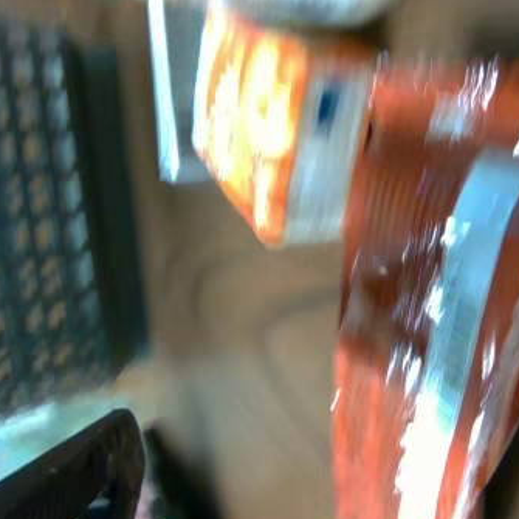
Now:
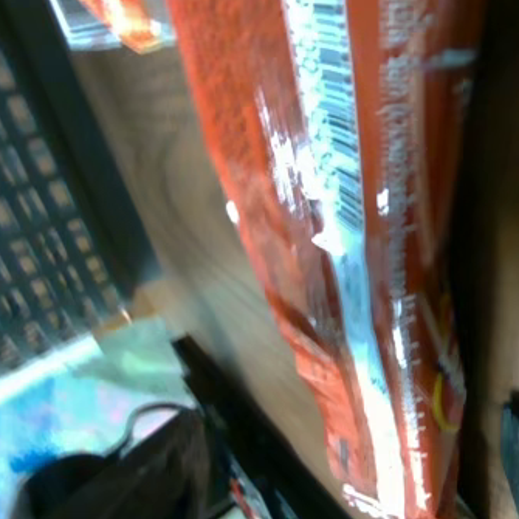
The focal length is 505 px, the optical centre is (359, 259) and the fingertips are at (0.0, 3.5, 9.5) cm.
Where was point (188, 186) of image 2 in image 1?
[224, 305]
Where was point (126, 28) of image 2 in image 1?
[264, 226]
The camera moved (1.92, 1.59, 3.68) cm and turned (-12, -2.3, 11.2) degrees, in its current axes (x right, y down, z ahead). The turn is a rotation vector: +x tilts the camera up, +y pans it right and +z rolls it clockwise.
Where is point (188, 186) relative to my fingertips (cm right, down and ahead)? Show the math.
Match in image 1: (224, 305)
Lens distortion: small
Without the rotation = (224, 305) rotated by (12, 2.3, -11.2) degrees = (247, 223)
Disparity in x = 247 − 188 = 59 px
Pixels from centre = 247 − 359 = -112 px
Depth = (focal length × move right − pixels from centre × move ahead) / disparity = (505 × 1.92 − (-112) × 3.68) / 59 = (969.6 − (-412.16)) / 59 = 1381.76 / 59 = 23.4 cm
Right of the camera = (x − centre x) × depth / focal length = (188 − 359) × 23.4 / 505 = -7.9 cm
Down from the camera = (y − centre y) × depth / focal length = (186 − 259) × 23.4 / 505 = -3.4 cm
From the fingertips = (right, down, depth) − fingertips = (-7.9, -3.4, 23.4) − (0.0, 3.5, 9.5) = (-7.9, -6.9, 13.9) cm
Is that point where the fingertips would close? no
